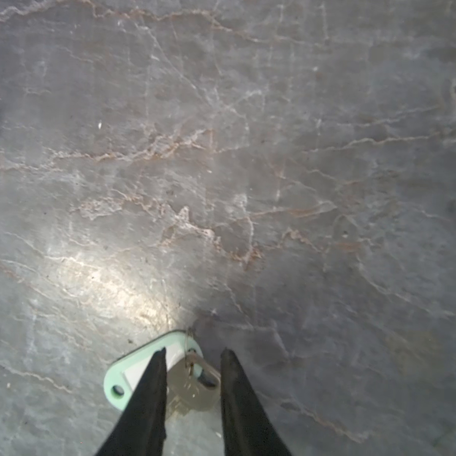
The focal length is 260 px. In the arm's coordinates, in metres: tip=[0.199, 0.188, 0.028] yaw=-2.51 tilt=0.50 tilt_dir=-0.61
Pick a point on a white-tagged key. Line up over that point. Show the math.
White-tagged key: at (191, 392)
Spot straight below the gripper: (195, 348)
Offset right in the image ≈ -0.001 m
Offset up in the image ≈ -0.015 m
Image right, in the arm's axes = (cos(yaw), sin(yaw)) = (cos(-2.51), sin(-2.51)) = (-0.807, -0.590)
Image up, in the arm's axes = (-sin(yaw), cos(yaw)) = (0.590, -0.807)
Move = offset right * image right + offset up * image up = -0.001 * (-0.807, -0.590) + (-0.015) * (0.590, -0.807) = (-0.008, 0.013) m
Goal = tip + move = (0.199, 0.188) + (-0.008, 0.013) = (0.191, 0.201) m
Distance to move = sqrt((-0.008)^2 + 0.013^2) = 0.015 m
Lined up before the move (within 0.02 m)? 0.015 < 0.02, so yes
